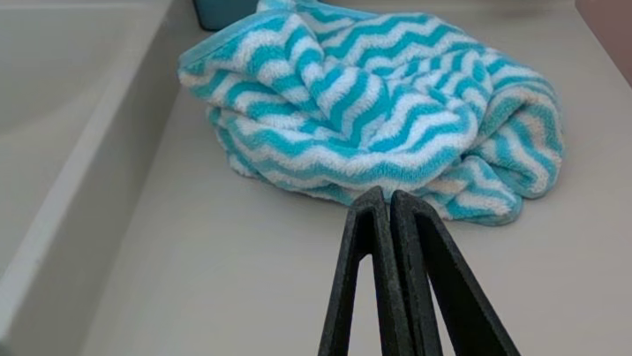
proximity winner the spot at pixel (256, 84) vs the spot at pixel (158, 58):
The spot at pixel (256, 84)
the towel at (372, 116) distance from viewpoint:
0.316 m
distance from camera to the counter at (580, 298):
0.299 m
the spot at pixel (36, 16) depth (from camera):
0.472 m
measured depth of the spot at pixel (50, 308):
0.286 m
